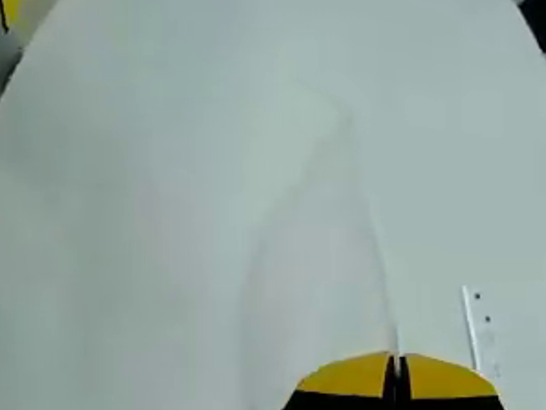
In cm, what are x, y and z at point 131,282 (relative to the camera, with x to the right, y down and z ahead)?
(-12.7, 6.7, 31.7)

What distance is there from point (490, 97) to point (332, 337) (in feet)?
1.898

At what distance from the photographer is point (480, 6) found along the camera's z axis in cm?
85.6

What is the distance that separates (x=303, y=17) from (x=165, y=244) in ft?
1.282

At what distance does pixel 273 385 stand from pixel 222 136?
0.250 metres

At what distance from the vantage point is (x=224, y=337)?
32.7cm

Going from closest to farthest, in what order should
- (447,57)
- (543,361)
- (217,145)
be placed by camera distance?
(217,145), (543,361), (447,57)

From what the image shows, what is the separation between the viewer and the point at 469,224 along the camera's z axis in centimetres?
48.4

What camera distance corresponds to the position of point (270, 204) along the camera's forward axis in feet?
1.297

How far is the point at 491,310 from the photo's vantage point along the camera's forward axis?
0.437 m

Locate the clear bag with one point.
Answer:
(356, 238)

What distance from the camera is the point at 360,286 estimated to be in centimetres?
39.2

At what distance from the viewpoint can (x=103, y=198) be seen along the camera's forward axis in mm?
336

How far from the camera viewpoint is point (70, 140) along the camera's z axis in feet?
1.124

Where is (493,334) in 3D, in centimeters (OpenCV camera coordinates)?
(27.2, 17.7, 42.2)

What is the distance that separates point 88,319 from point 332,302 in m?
0.233

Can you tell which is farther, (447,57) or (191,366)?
(447,57)

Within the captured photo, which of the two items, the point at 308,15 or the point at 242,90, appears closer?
the point at 242,90
